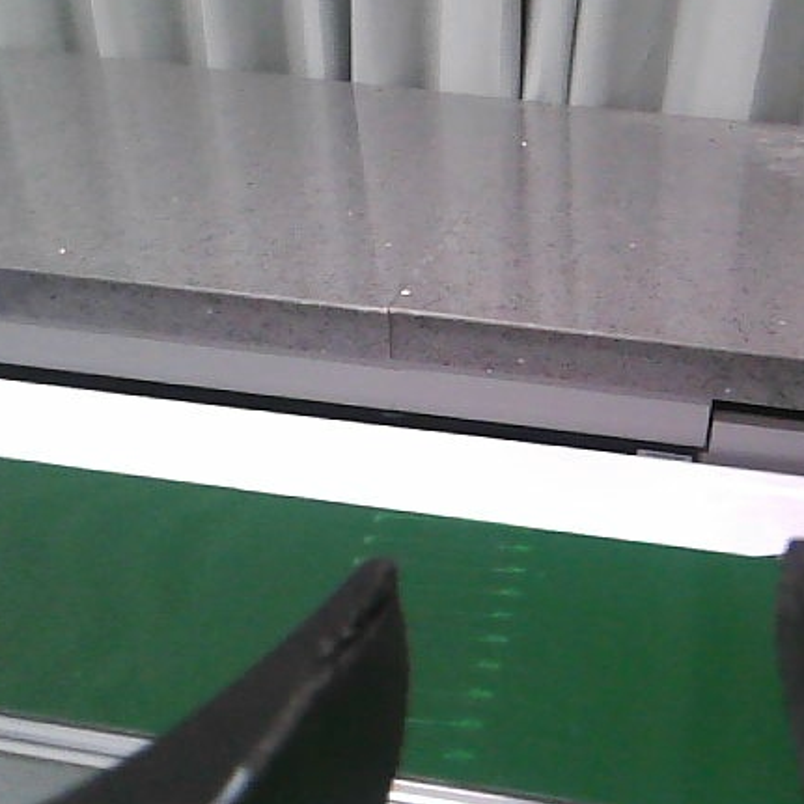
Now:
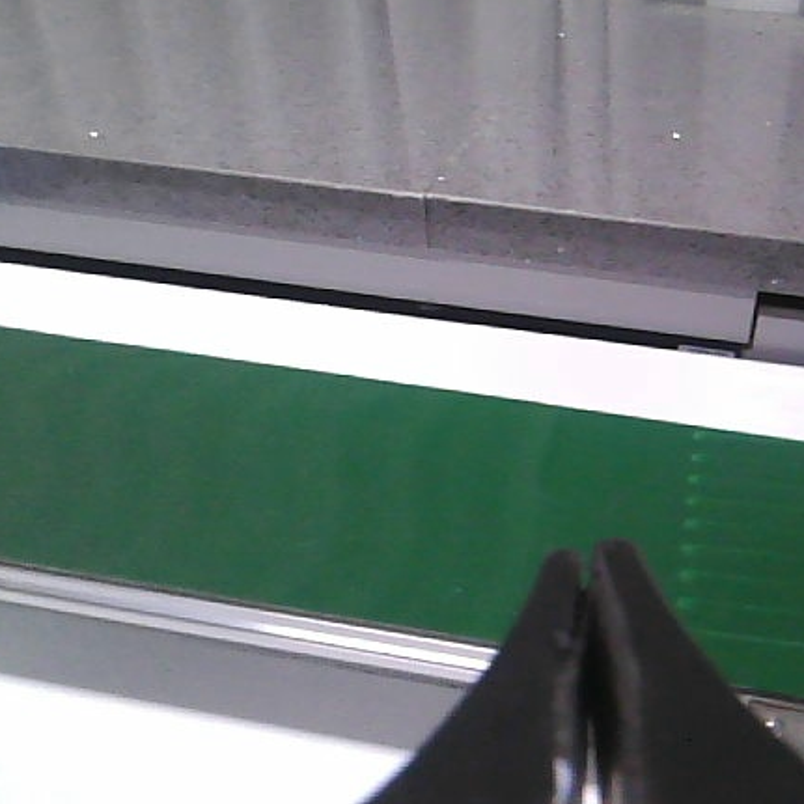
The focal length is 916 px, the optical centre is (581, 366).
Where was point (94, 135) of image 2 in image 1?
[62, 251]
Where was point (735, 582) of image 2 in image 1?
[688, 708]
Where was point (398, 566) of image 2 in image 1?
hidden
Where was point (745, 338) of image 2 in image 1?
[701, 443]
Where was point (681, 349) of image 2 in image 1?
[640, 454]
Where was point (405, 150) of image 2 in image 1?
[370, 263]
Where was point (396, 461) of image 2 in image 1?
hidden
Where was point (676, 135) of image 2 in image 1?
[633, 245]
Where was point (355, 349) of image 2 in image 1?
[318, 460]
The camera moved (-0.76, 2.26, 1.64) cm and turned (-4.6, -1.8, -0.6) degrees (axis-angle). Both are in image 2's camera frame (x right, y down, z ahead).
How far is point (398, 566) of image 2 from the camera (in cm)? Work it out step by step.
In image 1: hidden, so can't triangulate
Estimated depth: about 36.1 cm
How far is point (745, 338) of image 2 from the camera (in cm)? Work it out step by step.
In image 1: (701, 443)
Lens distortion: small
Corrected for the turn = (701, 443) rotated by (4.6, 1.8, 0.6) degrees = (730, 371)
Disparity in y = 371 - 338 = 33 px
Pixels from centre = 371 - 366 = 5 px
Depth = (focal length * move down - pixels from centre * move ahead) / disparity = (916 * 2.26 - 5 * 1.64) / 33 = (2070.16 - 8.2) / 33 = 2061.96 / 33 = 62.5 cm
